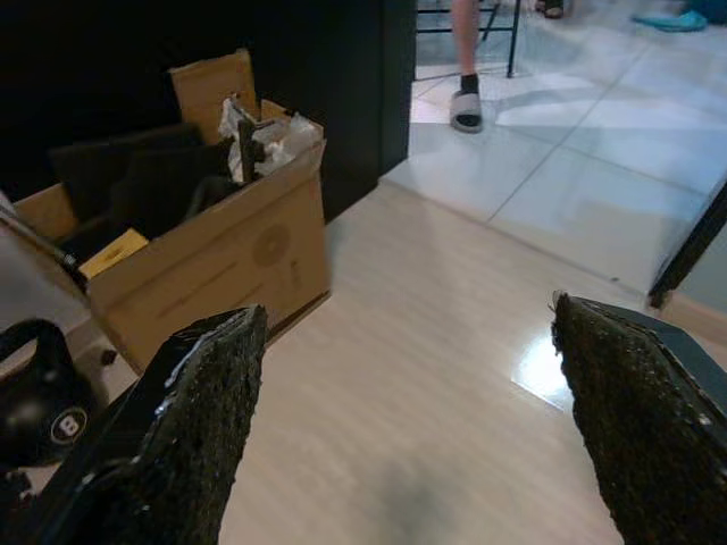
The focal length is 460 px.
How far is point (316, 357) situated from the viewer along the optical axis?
916 millimetres

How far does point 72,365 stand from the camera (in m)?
0.779

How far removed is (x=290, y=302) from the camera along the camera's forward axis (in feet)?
3.009

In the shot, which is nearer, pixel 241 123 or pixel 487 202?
pixel 241 123

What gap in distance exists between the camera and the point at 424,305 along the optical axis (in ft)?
3.307

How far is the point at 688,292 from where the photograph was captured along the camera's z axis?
0.940 meters

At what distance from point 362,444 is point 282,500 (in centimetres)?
15.7

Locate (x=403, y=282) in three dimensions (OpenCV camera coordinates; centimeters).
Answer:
(8.1, 2.7, 105.4)

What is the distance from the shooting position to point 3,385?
2.378 feet

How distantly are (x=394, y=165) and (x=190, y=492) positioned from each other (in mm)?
1337

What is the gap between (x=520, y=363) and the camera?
0.905 meters

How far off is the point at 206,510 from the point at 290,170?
68.2cm

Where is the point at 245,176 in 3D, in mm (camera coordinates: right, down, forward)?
(-185, -142, 703)

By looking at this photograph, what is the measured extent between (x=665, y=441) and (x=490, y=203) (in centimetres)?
125.0

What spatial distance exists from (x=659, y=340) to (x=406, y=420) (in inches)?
31.38

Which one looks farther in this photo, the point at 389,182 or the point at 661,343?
the point at 389,182

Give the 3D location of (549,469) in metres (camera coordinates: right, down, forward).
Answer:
(0.300, 0.330, 0.762)

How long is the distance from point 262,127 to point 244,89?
13.0cm

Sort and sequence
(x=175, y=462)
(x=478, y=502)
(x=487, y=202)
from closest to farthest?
1. (x=175, y=462)
2. (x=478, y=502)
3. (x=487, y=202)

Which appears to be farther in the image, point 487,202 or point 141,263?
point 487,202

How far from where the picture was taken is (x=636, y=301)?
102.1cm

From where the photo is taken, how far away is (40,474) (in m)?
0.759

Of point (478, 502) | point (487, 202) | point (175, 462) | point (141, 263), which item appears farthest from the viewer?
point (487, 202)
